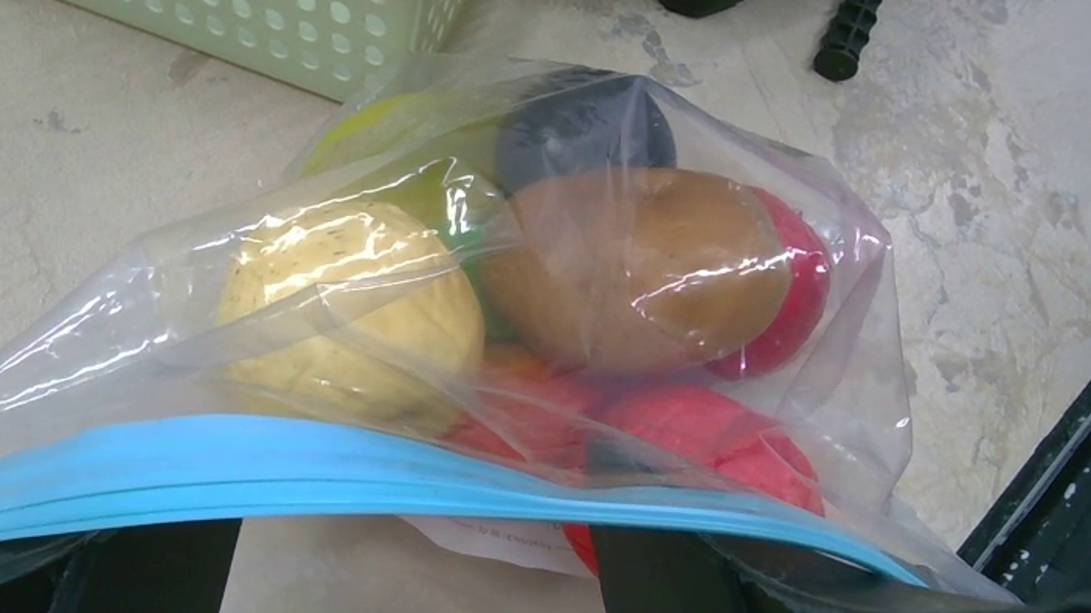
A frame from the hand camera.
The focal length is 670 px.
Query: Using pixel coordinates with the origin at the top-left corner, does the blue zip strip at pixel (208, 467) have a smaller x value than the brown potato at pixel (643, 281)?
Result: yes
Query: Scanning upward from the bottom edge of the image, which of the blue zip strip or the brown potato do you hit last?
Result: the brown potato
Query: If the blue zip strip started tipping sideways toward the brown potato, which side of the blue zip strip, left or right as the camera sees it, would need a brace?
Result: right
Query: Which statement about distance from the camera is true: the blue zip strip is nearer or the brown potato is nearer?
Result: the blue zip strip is nearer
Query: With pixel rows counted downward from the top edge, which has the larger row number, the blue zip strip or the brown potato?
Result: the blue zip strip
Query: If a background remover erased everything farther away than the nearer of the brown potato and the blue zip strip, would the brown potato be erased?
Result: yes
